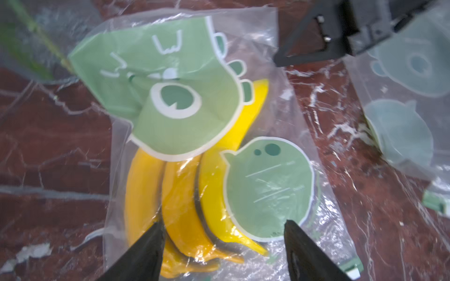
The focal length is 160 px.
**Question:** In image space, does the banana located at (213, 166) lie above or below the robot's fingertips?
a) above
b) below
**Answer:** a

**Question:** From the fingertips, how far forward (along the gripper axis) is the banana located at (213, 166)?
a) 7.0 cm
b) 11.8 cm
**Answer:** a

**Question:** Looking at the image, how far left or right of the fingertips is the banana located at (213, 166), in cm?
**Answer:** 1.1 cm to the left

